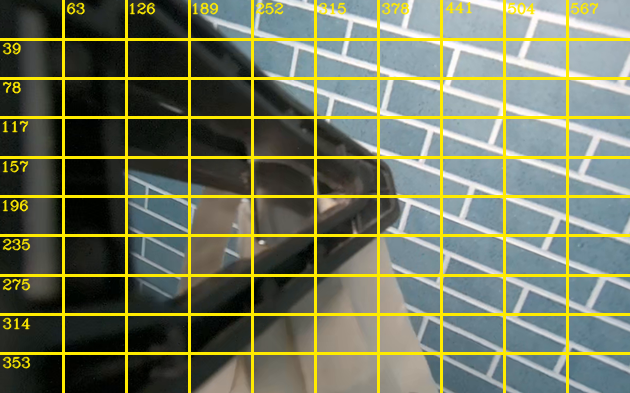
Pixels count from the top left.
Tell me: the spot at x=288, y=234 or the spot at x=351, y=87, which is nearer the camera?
spot at x=288, y=234
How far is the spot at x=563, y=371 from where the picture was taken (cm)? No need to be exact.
36
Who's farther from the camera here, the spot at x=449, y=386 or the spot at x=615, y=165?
spot at x=449, y=386
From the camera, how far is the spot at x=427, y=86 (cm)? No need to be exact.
38
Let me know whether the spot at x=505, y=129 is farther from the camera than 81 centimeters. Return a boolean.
false
